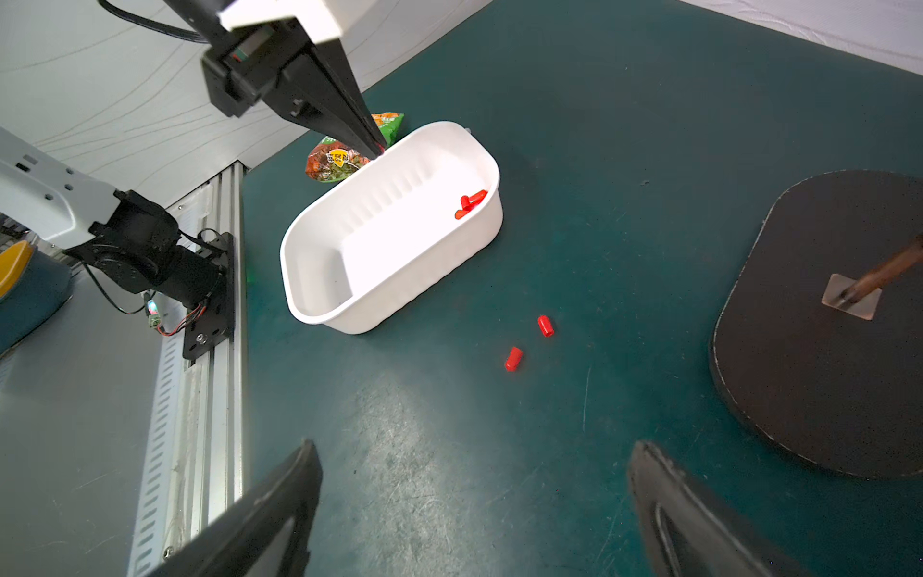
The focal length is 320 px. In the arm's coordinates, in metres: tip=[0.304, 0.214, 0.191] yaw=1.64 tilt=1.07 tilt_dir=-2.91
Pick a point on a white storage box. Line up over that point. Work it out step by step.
White storage box: pixel (414, 290)
Spot straight below the gripper: (538, 494)
Error right in the image ≈ -0.111 m
Error up in the image ≈ 0.177 m
Image right, in the arm's axes = (cos(yaw), sin(yaw)) = (cos(1.64), sin(1.64)) = (-0.069, 0.998)
Image up, in the arm's axes = (-sin(yaw), cos(yaw)) = (-0.998, -0.069)
Move = error right · image right + error up · image up = -0.111 · (-0.069, 0.998) + 0.177 · (-0.998, -0.069) = (-0.169, -0.123) m
Goal = tip + move = (0.304, 0.214) + (-0.169, -0.123) = (0.135, 0.091) m
Length of the move = √((-0.169)² + (-0.123)²) = 0.209 m
Lined up to begin with (within 0.02 m)? 0.209 ≥ 0.02, so no
